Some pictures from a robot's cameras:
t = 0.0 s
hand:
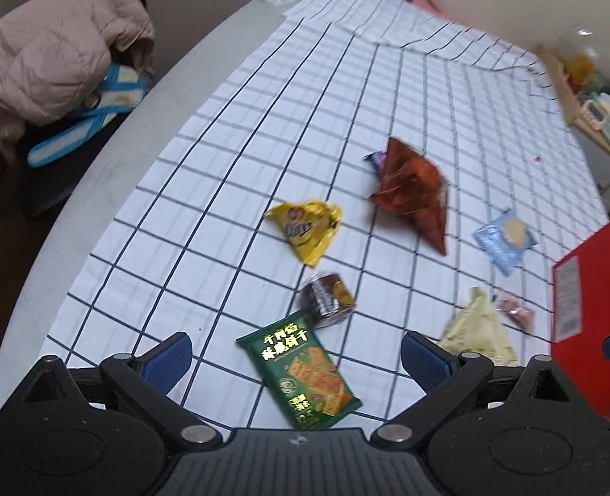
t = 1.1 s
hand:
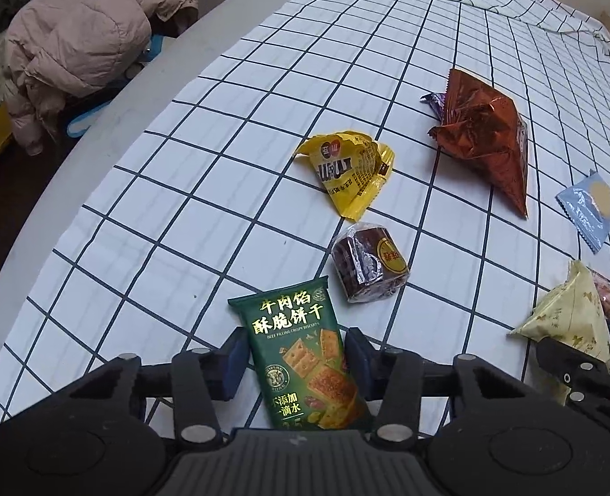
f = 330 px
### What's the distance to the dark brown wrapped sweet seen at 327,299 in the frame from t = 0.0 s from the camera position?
Roughly 23.5 cm.

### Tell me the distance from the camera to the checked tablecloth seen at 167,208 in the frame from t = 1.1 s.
Roughly 20.2 cm.

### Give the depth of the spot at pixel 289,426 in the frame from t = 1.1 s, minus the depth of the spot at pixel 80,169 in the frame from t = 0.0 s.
-49.5 cm.

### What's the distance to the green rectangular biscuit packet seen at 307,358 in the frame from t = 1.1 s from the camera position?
Roughly 14.4 cm.

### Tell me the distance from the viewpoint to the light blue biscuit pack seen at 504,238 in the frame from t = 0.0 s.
Roughly 32.8 cm.

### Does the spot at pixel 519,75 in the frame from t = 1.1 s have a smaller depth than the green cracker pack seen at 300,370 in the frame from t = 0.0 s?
No.

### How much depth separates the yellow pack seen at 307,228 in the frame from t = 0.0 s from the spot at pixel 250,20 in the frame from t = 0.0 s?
Roughly 23.4 cm.

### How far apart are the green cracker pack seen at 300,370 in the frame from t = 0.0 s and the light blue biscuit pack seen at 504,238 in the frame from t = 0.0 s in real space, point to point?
Roughly 26.9 cm.

